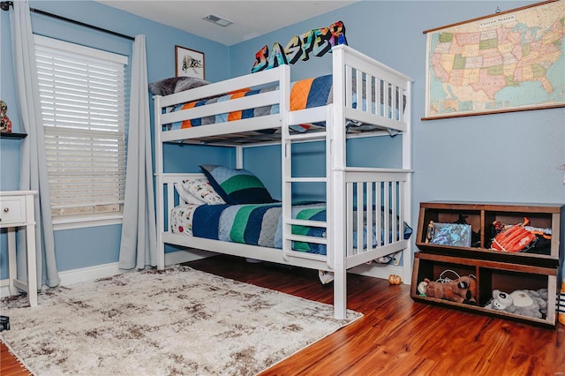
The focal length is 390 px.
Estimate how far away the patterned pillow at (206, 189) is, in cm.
341.6
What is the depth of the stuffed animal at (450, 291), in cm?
234.2
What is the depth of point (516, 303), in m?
2.17
